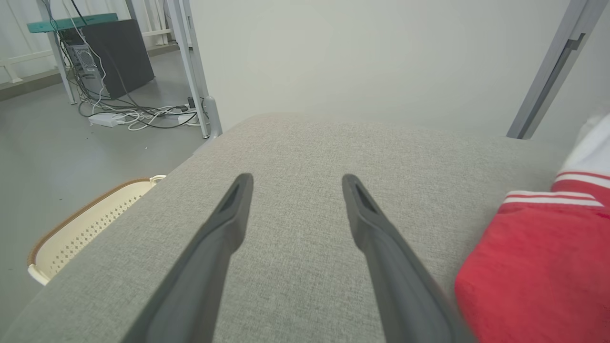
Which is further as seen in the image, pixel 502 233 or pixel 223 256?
pixel 502 233

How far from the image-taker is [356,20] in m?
0.578

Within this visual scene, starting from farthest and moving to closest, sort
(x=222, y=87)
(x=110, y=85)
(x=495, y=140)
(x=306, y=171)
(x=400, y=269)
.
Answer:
(x=110, y=85) > (x=222, y=87) > (x=495, y=140) > (x=306, y=171) > (x=400, y=269)

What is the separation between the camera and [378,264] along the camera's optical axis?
66 millimetres

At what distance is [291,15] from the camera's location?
62.3 cm

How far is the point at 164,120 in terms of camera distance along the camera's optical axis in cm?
123.1

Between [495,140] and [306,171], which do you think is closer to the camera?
[306,171]

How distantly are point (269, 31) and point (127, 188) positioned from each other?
58.2 cm

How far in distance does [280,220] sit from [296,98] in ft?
1.955

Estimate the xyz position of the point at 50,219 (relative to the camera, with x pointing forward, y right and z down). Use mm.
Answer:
(706, -823, 172)

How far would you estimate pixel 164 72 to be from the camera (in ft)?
6.716

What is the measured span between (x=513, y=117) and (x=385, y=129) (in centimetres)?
44.2

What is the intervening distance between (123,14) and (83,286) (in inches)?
82.77

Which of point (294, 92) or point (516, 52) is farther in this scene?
point (294, 92)

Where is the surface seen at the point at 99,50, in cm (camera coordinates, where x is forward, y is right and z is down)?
(133.8, -124.2, -70.1)

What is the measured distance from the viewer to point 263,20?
65.5cm

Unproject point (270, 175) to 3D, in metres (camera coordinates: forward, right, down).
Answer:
(0.281, -0.042, 0.012)

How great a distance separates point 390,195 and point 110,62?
6.232ft

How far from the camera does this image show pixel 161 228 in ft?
0.730

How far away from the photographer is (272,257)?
193 millimetres

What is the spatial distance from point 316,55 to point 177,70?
189.8cm

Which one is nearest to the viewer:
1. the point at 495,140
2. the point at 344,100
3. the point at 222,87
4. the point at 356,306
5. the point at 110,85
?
the point at 356,306

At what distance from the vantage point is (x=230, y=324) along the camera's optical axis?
156 millimetres
